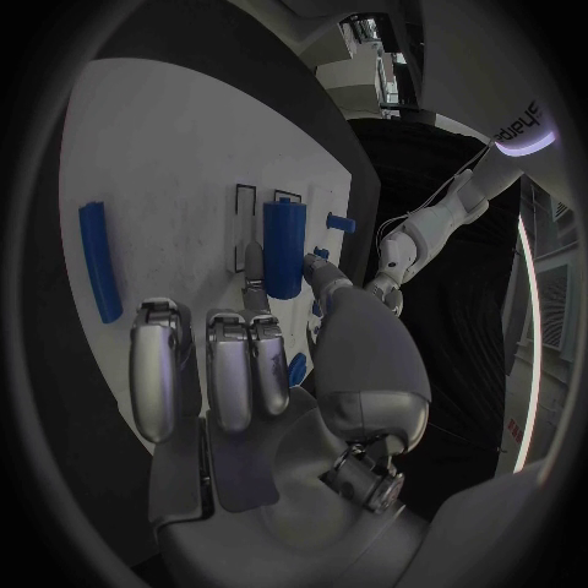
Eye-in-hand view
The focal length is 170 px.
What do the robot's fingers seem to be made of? They seem to be made of metal or hard, shiny plastic.
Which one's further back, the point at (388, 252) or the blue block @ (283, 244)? The point at (388, 252)
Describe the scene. A wide, dark-edged view looks over a grey robotic hand reaching toward a white surface with several blue objects on it. A second robot arm reaches in from the right, in front of black cloth. A bright strip of light and part of a room show at the far right.
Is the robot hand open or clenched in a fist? Partly open
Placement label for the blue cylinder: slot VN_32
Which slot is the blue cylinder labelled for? Slot VN_32
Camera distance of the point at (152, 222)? Around 7.5 centimeters
